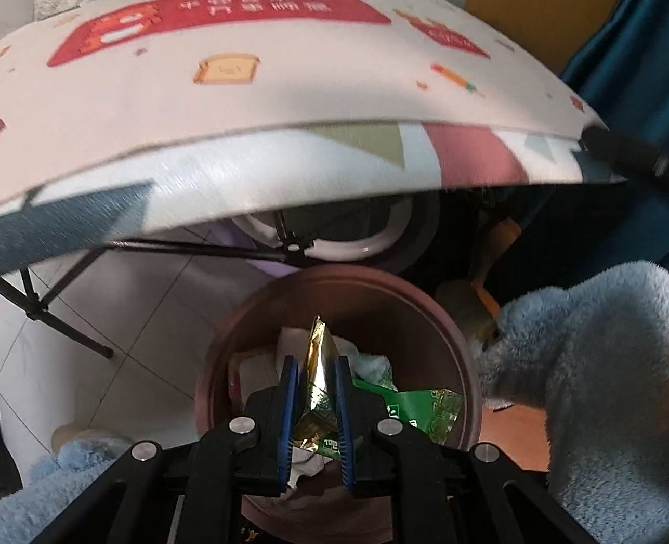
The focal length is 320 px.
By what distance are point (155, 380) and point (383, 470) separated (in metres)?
0.591

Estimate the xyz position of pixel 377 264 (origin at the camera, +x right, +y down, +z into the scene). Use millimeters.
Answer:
(68, -11, 499)

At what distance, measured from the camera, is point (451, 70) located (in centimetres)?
23.7

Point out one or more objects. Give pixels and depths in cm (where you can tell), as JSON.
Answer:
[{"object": "fluffy blue sleeve", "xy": [602, 353]}, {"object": "round brown bin", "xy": [420, 310], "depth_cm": 31.0}, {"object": "purple-rimmed white basin", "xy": [358, 243], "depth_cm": 47.9}, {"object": "patterned mat", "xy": [264, 118], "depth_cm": 15.4}]

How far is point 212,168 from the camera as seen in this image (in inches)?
5.42

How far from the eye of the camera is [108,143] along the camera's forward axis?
0.425ft

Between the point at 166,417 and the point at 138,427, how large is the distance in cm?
6.4

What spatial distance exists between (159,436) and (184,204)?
53.7 cm

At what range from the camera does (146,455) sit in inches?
2.26

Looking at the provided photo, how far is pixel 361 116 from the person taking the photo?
0.170 metres

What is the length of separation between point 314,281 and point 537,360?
0.274 metres

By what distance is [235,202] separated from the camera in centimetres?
13.8

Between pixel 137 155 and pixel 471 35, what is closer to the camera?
pixel 137 155

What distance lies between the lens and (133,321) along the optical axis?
21.72 inches

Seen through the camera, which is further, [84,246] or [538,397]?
[538,397]

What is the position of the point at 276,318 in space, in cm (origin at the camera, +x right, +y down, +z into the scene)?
(-6.0, 4.8, 32.3)

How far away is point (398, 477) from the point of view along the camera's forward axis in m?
0.060

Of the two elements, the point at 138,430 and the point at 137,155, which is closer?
the point at 137,155
